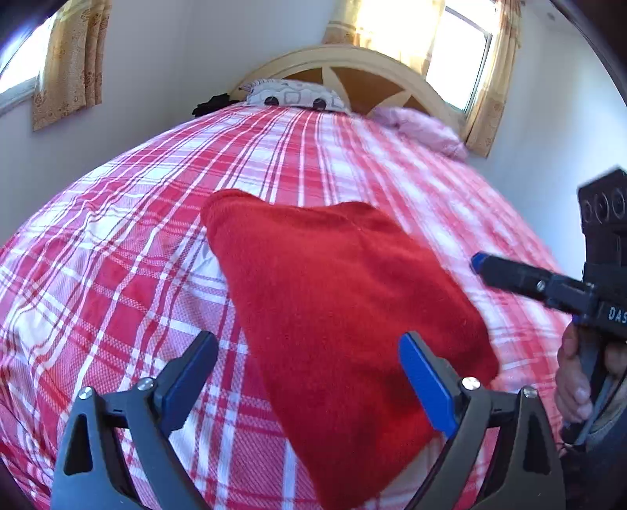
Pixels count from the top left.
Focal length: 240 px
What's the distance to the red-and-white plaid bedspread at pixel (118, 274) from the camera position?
Its depth is about 175 mm.
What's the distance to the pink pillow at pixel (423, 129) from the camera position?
Its depth is about 1096 mm.
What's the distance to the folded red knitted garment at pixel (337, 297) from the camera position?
Its depth is about 145 mm.
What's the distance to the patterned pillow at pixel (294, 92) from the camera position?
Its depth is about 1047 mm.
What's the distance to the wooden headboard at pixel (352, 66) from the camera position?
Its depth is about 1219 mm.
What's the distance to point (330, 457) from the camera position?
Its depth is about 92 mm.
